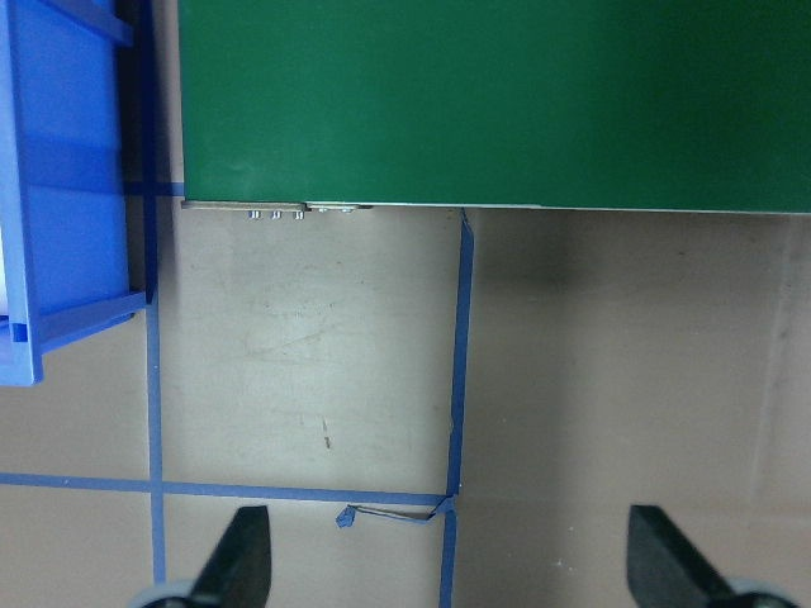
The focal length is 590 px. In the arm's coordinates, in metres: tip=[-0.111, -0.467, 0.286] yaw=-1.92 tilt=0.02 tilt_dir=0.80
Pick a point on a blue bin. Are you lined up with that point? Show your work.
Blue bin: at (63, 228)
Where the gripper would land: (433, 340)
Error right in the image ≈ -0.227 m
Error up in the image ≈ 0.088 m
Image right, in the arm's axes = (cos(yaw), sin(yaw)) = (cos(-1.92), sin(-1.92)) = (-0.342, -0.940)
Image up, in the arm's axes = (-sin(yaw), cos(yaw)) = (0.940, -0.342)
Move = error right · image right + error up · image up = -0.227 · (-0.342, -0.940) + 0.088 · (0.940, -0.342) = (0.160, 0.183) m
Goal = tip + move = (-0.111, -0.467) + (0.160, 0.183) = (0.049, -0.284) m
Length of the move = √(0.160² + 0.183²) = 0.243 m
Lined up (within 0.02 m)? 0.243 ≥ 0.02, so no
